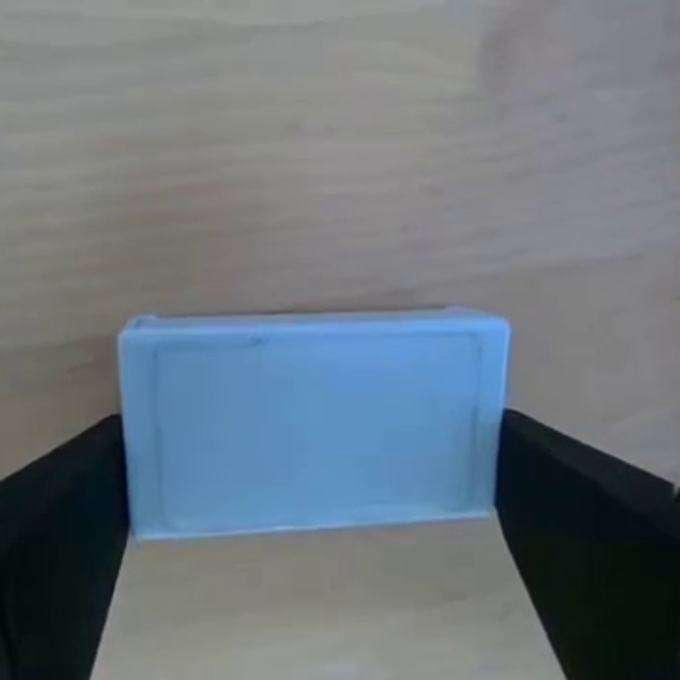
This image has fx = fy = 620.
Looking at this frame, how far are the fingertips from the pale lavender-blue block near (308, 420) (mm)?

13 mm.

